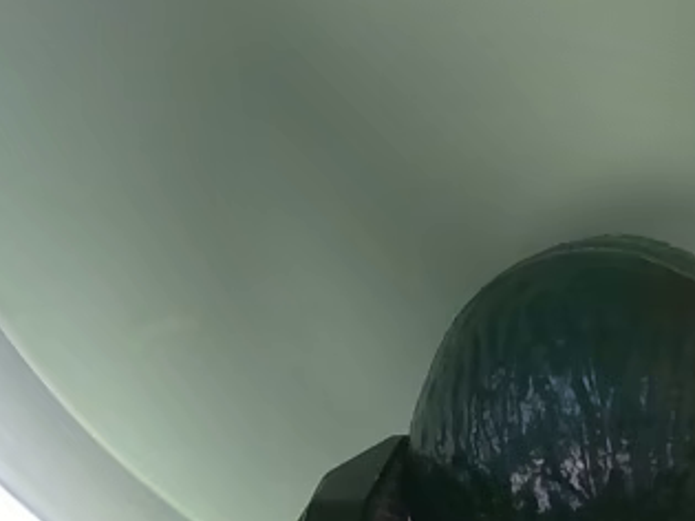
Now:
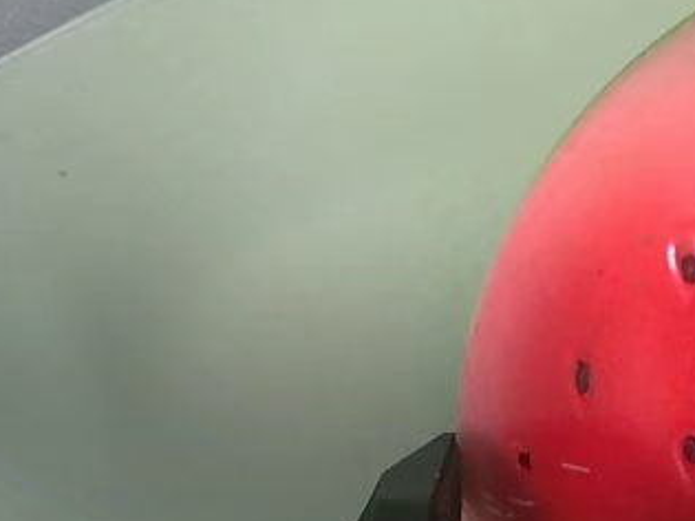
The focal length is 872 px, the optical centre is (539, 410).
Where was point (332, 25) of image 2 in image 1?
out of view
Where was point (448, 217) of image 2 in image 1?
out of view
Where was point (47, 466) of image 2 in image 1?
out of view
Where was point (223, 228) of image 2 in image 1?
out of view
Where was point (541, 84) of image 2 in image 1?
out of view
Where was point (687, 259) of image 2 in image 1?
out of view
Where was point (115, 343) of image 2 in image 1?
out of view
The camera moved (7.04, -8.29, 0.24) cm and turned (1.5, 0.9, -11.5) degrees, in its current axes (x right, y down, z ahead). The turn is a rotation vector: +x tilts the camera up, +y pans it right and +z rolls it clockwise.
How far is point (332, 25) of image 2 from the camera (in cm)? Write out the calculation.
Same point in image 1: out of view, so can't triangulate
Estimated depth: about 11.8 cm
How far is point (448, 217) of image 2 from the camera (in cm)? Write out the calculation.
Same point in image 1: out of view, so can't triangulate
Estimated depth: about 12.9 cm
